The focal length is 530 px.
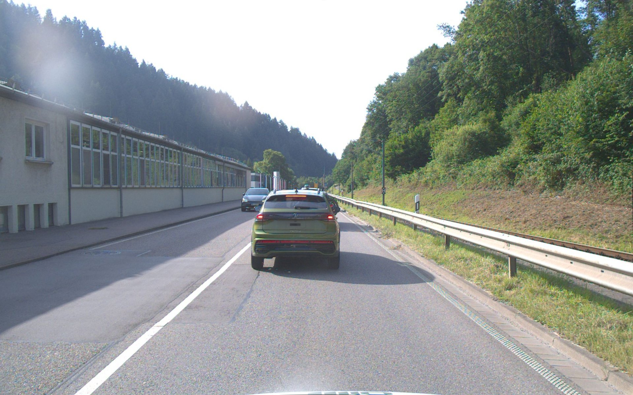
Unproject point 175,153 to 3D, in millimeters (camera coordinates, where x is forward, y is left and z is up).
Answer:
(35558, 9741, 2600)

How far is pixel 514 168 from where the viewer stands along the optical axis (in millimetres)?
38161

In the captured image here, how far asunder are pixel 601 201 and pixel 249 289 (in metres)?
23.9

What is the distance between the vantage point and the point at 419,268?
10.5m

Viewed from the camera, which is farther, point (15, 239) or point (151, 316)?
point (15, 239)

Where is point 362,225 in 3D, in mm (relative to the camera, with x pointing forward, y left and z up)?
(23138, -1767, -1298)

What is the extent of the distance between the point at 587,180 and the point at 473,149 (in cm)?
2668

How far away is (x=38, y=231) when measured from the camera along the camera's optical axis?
16.7 meters

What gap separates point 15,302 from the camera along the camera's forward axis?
6.85 m

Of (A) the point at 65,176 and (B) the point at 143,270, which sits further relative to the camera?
(A) the point at 65,176

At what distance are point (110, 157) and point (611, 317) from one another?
2226 cm

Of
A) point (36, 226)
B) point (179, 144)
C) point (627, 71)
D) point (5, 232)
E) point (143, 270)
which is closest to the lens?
point (143, 270)

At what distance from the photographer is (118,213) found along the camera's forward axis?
24896 mm

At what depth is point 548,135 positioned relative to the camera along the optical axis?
3216 centimetres

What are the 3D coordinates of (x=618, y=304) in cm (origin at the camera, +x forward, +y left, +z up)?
(669, -373, -133)

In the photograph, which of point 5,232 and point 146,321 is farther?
point 5,232

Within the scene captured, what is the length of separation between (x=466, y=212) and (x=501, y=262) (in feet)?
94.5

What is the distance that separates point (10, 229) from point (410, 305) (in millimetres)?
13980

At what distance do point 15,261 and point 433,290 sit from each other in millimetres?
7910

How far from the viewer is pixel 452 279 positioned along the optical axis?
9290mm

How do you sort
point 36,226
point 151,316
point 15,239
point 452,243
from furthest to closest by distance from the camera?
1. point 36,226
2. point 15,239
3. point 452,243
4. point 151,316

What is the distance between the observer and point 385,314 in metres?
6.66

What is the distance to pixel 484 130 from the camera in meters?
57.4
